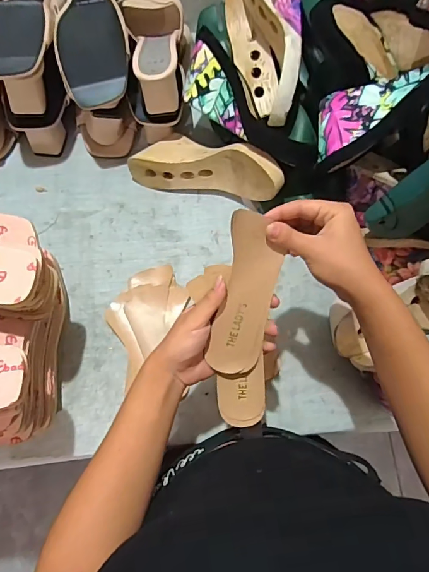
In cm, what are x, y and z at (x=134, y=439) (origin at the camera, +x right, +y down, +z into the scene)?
(-7.2, 13.8, 36.3)

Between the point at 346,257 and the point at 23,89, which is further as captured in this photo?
the point at 23,89

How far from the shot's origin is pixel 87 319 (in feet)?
1.87

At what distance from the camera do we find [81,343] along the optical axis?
1.836 ft

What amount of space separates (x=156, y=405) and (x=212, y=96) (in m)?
0.42

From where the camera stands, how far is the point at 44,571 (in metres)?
0.31

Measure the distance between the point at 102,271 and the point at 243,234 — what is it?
0.29m

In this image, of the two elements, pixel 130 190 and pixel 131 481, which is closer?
pixel 131 481

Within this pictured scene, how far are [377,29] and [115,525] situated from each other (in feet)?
2.05

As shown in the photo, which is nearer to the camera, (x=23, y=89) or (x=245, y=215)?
(x=245, y=215)

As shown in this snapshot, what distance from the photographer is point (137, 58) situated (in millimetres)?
557

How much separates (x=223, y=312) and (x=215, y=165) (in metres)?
0.28

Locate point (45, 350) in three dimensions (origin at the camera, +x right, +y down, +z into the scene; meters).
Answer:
(-0.206, 0.079, 0.498)

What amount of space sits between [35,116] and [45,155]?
0.236ft

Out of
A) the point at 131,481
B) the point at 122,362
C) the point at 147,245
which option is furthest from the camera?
the point at 147,245

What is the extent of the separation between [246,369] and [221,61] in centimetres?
41.0

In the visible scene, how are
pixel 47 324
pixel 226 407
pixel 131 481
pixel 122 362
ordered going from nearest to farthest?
1. pixel 131 481
2. pixel 226 407
3. pixel 47 324
4. pixel 122 362

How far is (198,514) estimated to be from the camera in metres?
0.23

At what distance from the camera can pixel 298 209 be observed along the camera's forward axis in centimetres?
38.4

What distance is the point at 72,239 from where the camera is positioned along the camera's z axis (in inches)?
24.19

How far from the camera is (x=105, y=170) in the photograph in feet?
2.15

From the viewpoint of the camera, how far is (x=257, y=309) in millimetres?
401

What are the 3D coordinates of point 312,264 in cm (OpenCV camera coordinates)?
(8.9, -1.9, 37.5)
